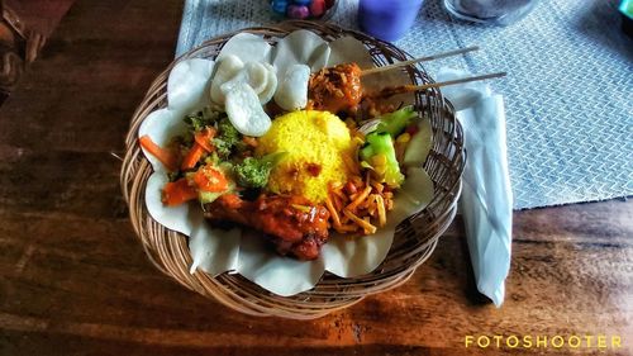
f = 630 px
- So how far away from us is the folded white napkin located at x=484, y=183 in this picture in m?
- 0.487 metres, roughly.
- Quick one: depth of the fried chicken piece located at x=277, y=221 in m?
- That's 0.425 metres.
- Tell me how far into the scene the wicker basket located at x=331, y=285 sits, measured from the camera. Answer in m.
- About 0.424 metres from the camera.
